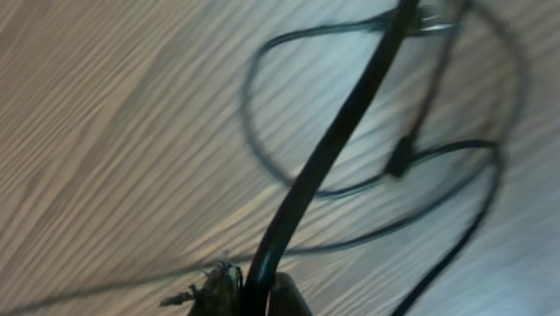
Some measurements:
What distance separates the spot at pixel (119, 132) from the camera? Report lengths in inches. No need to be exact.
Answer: 14 inches.
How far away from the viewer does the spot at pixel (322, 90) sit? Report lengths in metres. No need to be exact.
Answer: 0.31 metres.
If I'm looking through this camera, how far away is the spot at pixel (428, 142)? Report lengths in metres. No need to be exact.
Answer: 0.31 metres.
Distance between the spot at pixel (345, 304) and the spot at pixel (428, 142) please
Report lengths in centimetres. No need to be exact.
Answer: 13 centimetres.
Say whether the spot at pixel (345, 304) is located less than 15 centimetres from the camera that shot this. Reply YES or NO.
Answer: NO.
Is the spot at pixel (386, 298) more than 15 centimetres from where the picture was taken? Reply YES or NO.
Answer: YES.
